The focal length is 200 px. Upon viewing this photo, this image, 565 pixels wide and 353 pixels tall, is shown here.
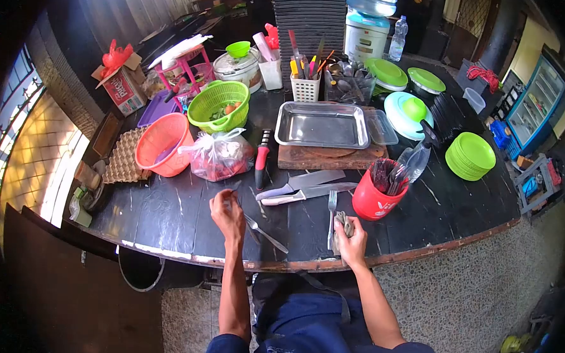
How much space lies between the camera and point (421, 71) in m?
0.71

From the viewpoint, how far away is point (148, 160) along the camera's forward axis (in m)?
0.65

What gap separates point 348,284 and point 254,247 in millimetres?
307

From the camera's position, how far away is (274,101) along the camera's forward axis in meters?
0.88

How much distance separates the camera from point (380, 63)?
71.6 cm

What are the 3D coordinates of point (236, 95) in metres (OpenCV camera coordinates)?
(-0.202, -0.348, 0.772)

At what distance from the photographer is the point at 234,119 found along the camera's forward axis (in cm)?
64.0

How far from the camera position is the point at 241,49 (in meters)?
0.71

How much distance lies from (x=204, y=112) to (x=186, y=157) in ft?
0.71

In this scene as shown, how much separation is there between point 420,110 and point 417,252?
0.52 m

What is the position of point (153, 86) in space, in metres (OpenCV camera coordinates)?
(-0.840, -0.580, 0.951)

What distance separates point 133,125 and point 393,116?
1.36 meters

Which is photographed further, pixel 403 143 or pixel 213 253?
pixel 403 143

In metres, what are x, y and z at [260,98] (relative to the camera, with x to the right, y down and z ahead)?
(-0.108, -0.366, 0.861)

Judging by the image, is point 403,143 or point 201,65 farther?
point 201,65

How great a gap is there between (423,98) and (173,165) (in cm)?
113.3

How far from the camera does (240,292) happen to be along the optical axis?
15.71 inches

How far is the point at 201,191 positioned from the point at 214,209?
0.733 feet

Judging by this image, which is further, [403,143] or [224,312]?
[403,143]

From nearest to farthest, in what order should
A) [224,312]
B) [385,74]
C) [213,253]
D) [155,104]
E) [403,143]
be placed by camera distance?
[224,312]
[213,253]
[403,143]
[385,74]
[155,104]

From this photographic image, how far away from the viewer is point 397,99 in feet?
2.12

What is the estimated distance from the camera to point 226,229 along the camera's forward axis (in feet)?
1.42

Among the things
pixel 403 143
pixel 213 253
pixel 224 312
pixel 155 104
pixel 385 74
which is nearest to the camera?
pixel 224 312
